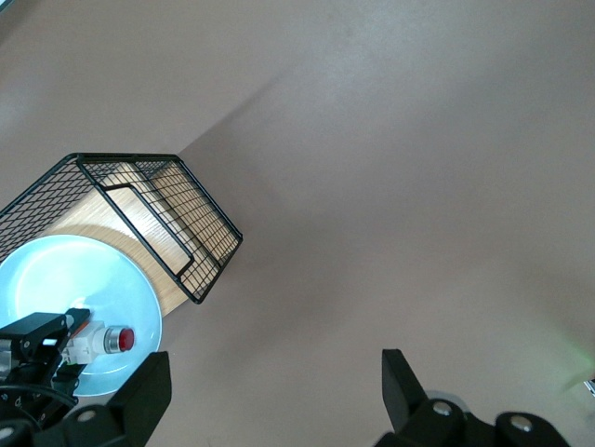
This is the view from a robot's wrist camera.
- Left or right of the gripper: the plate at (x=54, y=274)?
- For the plate at (x=54, y=274), it's left.
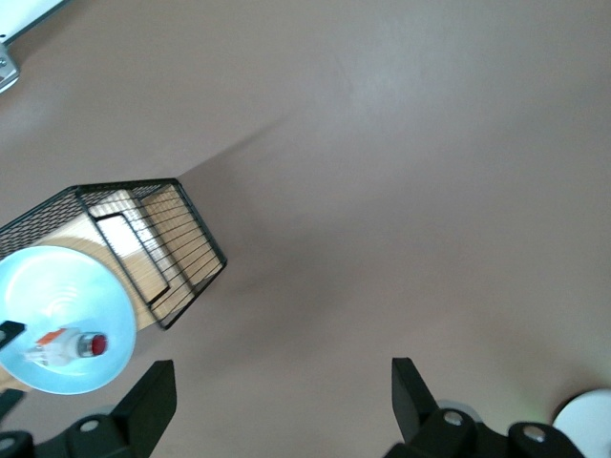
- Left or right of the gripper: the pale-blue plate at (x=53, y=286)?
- For the pale-blue plate at (x=53, y=286), it's left.
